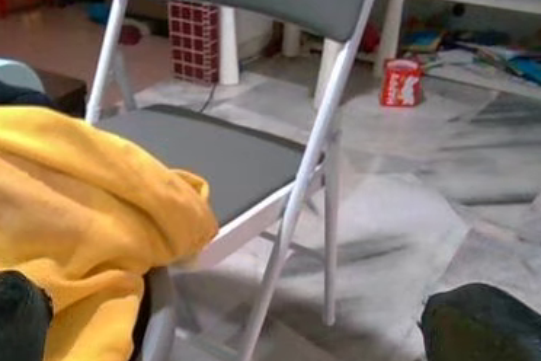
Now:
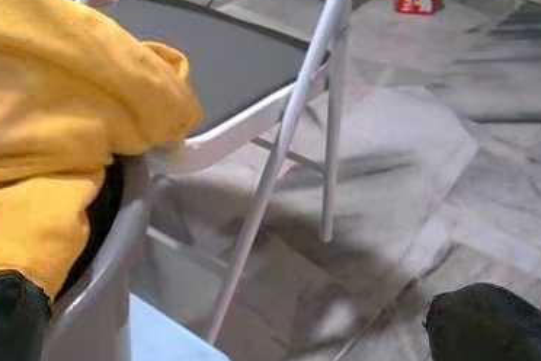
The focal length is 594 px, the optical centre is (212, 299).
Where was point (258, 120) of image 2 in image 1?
[262, 217]
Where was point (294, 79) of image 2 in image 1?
[293, 178]
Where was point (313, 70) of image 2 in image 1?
[310, 171]
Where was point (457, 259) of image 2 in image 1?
hidden
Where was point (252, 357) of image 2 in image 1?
out of view
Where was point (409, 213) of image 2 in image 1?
[408, 294]
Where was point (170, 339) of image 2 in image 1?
out of view
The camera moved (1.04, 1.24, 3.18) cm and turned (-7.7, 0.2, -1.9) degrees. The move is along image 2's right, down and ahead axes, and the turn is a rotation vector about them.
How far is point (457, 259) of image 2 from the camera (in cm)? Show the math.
In image 1: hidden, so can't triangulate
Depth by eye ≈ 113.3 cm
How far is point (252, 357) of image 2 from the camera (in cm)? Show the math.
In image 1: out of view, so can't triangulate
Depth by eye ≈ 96.3 cm
